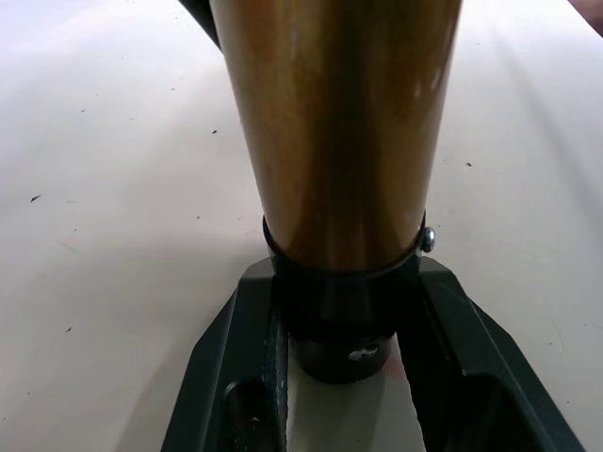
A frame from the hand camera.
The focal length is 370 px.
> From where this photo was taken, how far away is pixel column 474, row 332 in mm?
62
> What's the distance to pixel column 370, row 351 from the camera position in mm?
80
> Has pixel column 272, row 314 got more than 39 millimeters of space between it and the camera?
yes
> What depth would a depth sensor at the camera report for pixel column 386, row 335 in mm?
77
> Does pixel column 585, row 196 appear deeper in the image than pixel column 585, row 358?
yes
